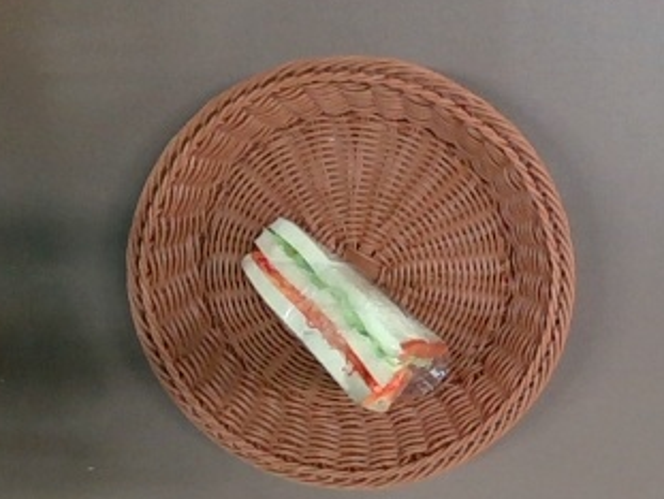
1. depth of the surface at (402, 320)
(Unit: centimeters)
52.3 centimeters
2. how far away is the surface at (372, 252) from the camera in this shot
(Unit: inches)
22.7 inches
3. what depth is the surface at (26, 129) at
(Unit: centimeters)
60.2 centimeters
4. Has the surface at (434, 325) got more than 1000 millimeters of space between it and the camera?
no
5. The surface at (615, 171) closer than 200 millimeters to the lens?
no
